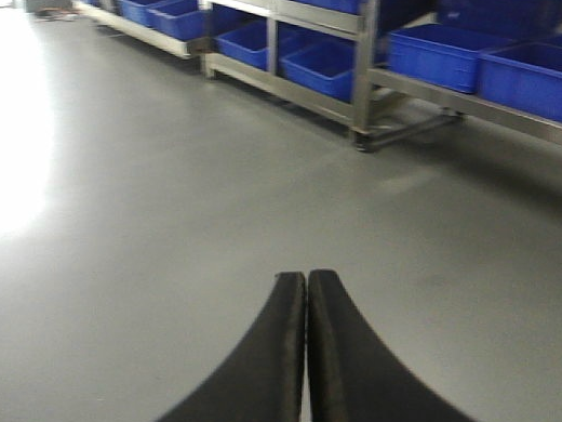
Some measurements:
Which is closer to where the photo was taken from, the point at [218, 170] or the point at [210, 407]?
point at [210, 407]
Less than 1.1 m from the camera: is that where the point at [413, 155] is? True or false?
False.
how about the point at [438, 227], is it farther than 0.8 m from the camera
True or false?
True.
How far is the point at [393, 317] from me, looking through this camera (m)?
1.49
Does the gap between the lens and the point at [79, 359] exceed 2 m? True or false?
False.
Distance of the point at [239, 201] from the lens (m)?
2.04
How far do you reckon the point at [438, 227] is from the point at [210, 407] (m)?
1.91
